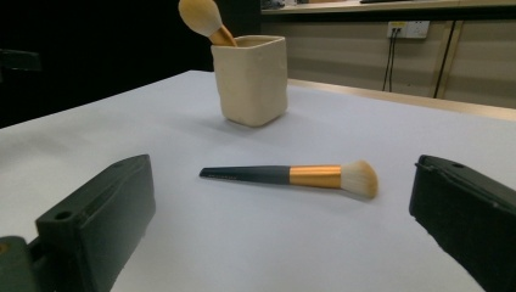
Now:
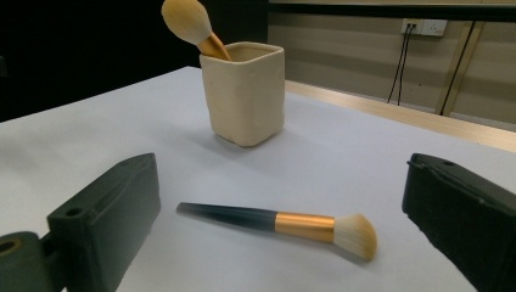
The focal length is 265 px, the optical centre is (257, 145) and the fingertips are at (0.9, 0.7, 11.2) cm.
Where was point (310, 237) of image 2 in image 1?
[319, 185]
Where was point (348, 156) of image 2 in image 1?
[349, 128]
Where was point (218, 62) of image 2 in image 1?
[228, 49]
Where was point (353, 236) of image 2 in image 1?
[357, 176]
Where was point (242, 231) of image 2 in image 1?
[258, 186]
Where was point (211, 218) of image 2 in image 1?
[230, 178]
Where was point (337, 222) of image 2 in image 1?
[343, 167]
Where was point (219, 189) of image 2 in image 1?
[235, 158]
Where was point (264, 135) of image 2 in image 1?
[271, 116]
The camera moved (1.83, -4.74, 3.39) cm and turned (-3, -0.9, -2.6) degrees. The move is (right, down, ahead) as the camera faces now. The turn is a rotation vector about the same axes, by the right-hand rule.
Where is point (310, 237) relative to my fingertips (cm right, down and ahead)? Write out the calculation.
Same point in image 1: (319, 185)
Lens distortion: small
Without the rotation = (319, 185) rotated by (3, 0.9, 2.6) degrees = (321, 174)
Parallax in y = 174 − 237 = -63 px
Pixels from centre = 174 − 145 = 29 px
Depth = (focal length × move down − pixels from centre × move ahead) / parallax = (265 × (-4.74) − 29 × 3.39) / (-63) = (-1256.1 − 98.31) / (-63) = -1354.41 / (-63) = 21.5 cm
Right of the camera = (x − centre x) × depth / focal length = (310 − 257) × 21.5 / 265 = 4.3 cm
Down from the camera = (y − centre y) × depth / focal length = (237 − 145) × 21.5 / 265 = 7.5 cm
From the fingertips = (right, down, depth) − fingertips = (4.3, 7.5, 21.5) − (0.9, 0.7, 11.2) = (3.4, 6.8, 10.3) cm
If I closed now, would that point be between the fingertips? no
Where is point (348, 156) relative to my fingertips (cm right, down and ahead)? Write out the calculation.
Same point in image 1: (349, 128)
Lens distortion: small
Without the rotation = (349, 128) rotated by (3, 0.9, 2.6) degrees = (355, 118)
Parallax in y = 118 − 156 = -38 px
Pixels from centre = 118 − 145 = -27 px
Depth = (focal length × move down − pixels from centre × move ahead) / parallax = (265 × (-4.74) − (-27) × 3.39) / (-38) = (-1256.1 − (-91.53)) / (-38) = -1164.57 / (-38) = 30.6 cm
Right of the camera = (x − centre x) × depth / focal length = (348 − 257) × 30.6 / 265 = 10.5 cm
Down from the camera = (y − centre y) × depth / focal length = (156 − 145) × 30.6 / 265 = 1.3 cm
From the fingertips = (right, down, depth) − fingertips = (10.5, 1.3, 30.6) − (0.9, 0.7, 11.2) = (9.6, 0.6, 19.4) cm
If I closed now, would that point be between the fingertips? no
